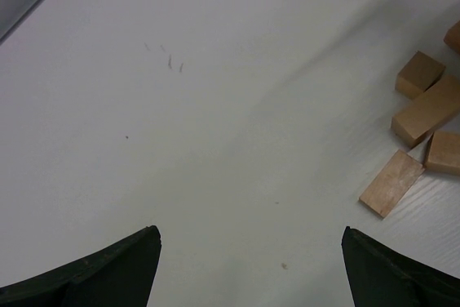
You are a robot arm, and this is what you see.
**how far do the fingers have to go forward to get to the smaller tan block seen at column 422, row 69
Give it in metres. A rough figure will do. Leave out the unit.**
0.14

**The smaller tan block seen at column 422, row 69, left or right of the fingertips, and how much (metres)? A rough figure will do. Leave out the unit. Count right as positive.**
0.13

